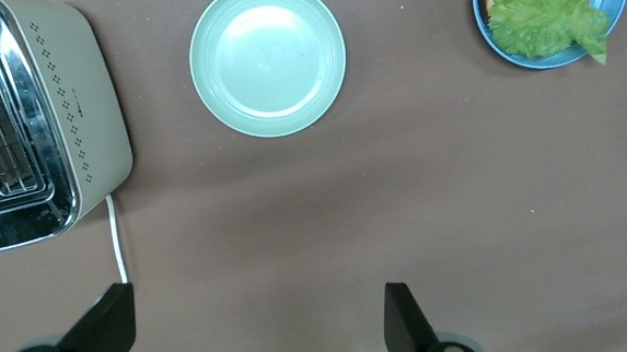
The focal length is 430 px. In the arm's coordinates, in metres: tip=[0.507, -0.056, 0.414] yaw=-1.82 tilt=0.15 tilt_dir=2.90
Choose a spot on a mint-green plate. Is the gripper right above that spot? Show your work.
Mint-green plate: pixel (268, 47)
Going straight down, the gripper lands at: (279, 106)
Gap right in the image ≈ -0.012 m
Gap up in the image ≈ 0.079 m
Image right, in the arm's axes = (cos(yaw), sin(yaw)) = (cos(-1.82), sin(-1.82)) = (-0.247, -0.969)
Image up, in the arm's axes = (-sin(yaw), cos(yaw)) = (0.969, -0.247)
Move = gap right · image right + gap up · image up = -0.012 · (-0.247, -0.969) + 0.079 · (0.969, -0.247) = (0.080, -0.008) m
Goal = tip + move = (0.507, -0.056) + (0.080, -0.008) = (0.587, -0.064) m
Length of the move = √(0.080² + (-0.008)²) = 0.080 m
Lined up (within 0.02 m)? 0.080 ≥ 0.02, so no
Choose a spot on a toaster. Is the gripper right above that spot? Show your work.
Toaster: pixel (20, 67)
Going straight down, the gripper lands at: (279, 106)
Gap right in the image ≈ -0.229 m
Gap up in the image ≈ 0.073 m
Image right, in the arm's axes = (cos(yaw), sin(yaw)) = (cos(-1.82), sin(-1.82)) = (-0.247, -0.969)
Image up, in the arm's axes = (-sin(yaw), cos(yaw)) = (0.969, -0.247)
Move = gap right · image right + gap up · image up = -0.229 · (-0.247, -0.969) + 0.073 · (0.969, -0.247) = (0.127, 0.204) m
Goal = tip + move = (0.507, -0.056) + (0.127, 0.204) = (0.634, 0.148) m
Length of the move = √(0.127² + 0.204²) = 0.240 m
Lined up (within 0.02 m)? 0.240 ≥ 0.02, so no
